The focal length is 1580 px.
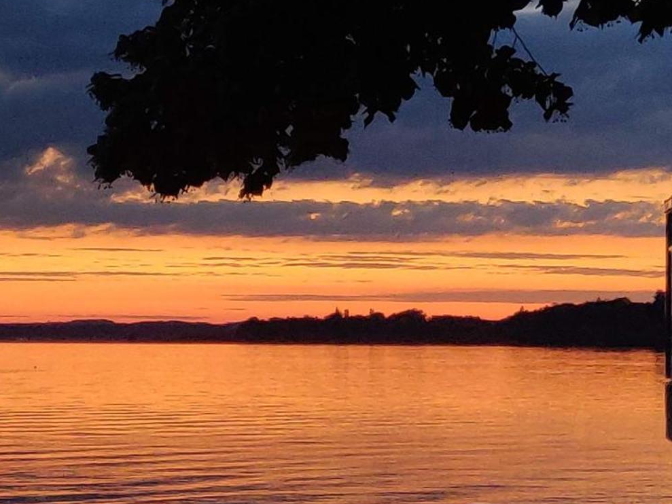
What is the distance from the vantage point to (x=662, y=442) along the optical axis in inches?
2925

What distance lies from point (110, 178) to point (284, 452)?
54131 mm

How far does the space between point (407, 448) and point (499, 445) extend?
5.19 m

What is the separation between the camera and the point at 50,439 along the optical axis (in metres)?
74.2

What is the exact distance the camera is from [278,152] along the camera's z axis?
1449 cm

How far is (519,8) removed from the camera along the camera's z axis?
1358cm

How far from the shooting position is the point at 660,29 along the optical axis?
1445cm

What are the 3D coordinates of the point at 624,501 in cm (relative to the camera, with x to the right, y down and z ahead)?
(865, 748, 4703)

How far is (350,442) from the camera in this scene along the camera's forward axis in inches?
2860

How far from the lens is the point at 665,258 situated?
24.0 m

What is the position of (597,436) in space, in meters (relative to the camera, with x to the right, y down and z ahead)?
(13.03, 9.19, 78.29)

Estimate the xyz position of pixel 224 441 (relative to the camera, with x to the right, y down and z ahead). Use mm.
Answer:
(-5194, 8829, 73718)

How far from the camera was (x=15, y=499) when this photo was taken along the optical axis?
4717 centimetres

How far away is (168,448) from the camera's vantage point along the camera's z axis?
68956mm
